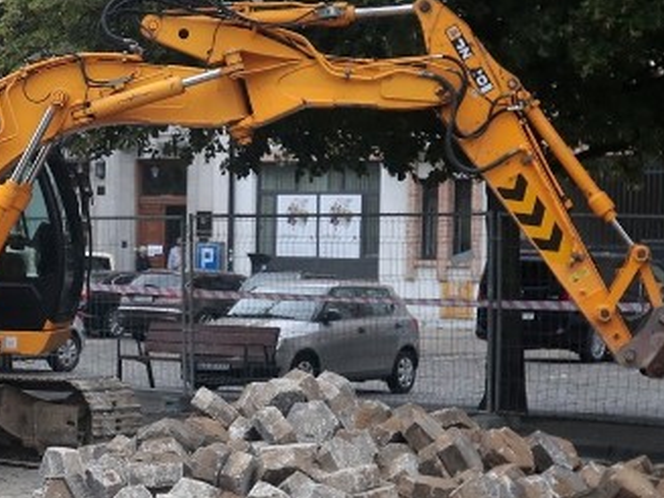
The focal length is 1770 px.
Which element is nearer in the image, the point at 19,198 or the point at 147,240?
the point at 19,198

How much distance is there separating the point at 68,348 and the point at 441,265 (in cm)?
386

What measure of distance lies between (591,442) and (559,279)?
2.59 m

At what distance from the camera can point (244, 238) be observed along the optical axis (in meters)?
17.2

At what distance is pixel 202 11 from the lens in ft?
44.2

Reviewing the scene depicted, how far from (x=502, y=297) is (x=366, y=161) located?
2341 mm

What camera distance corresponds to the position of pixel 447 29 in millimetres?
13191

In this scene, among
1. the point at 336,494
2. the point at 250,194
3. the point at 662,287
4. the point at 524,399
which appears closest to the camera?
the point at 336,494

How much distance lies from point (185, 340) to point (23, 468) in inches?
130

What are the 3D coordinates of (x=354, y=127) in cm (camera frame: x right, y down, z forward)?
(20, -114, 1670)

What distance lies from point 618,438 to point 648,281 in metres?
2.84

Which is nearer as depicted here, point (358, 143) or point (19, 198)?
point (19, 198)

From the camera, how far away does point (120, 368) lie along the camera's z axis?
706 inches

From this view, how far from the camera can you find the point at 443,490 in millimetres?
11354

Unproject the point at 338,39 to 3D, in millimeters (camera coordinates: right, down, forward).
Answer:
(45, -1803, 15436)

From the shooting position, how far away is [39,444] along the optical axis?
48.2 ft

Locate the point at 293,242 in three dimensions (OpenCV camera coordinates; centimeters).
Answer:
(-37, -6, 1703)

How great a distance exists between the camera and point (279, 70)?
13.6m

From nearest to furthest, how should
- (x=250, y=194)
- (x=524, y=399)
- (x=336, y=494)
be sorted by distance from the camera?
(x=336, y=494) → (x=524, y=399) → (x=250, y=194)

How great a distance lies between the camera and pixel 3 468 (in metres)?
14.7

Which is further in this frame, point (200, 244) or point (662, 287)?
point (200, 244)

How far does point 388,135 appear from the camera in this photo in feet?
54.9

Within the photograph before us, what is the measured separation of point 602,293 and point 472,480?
2.24 m
